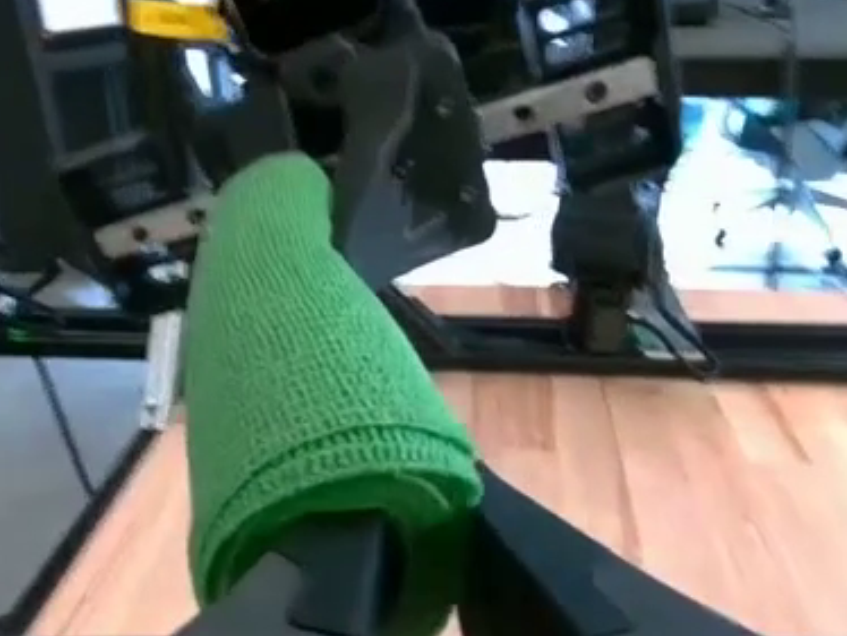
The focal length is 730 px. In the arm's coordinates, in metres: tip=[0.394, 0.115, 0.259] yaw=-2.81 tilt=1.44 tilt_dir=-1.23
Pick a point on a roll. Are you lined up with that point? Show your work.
Roll: at (295, 383)
Where the gripper would land if lowered straight down: (424, 487)
Gap right in the picture ≈ -0.017 m
Gap up in the picture ≈ -0.006 m (measured in the arm's xy plane; from this camera angle, the point appears above the landing spot)
Picture right, in the arm's axes = (cos(yaw), sin(yaw)) = (cos(-2.81), sin(-2.81)) = (-0.946, -0.326)
Picture up, in the arm's axes = (-sin(yaw), cos(yaw)) = (0.326, -0.946)
Move = gap right · picture right + gap up · picture up = -0.017 · (-0.946, -0.326) + (-0.006) · (0.326, -0.946) = (0.014, 0.011) m
Goal = tip + move = (0.394, 0.115) + (0.014, 0.011) = (0.408, 0.126) m
Distance to move = √(0.014² + 0.011²) = 0.018 m
Lined up (within 0.02 m)? 0.018 < 0.02, so yes
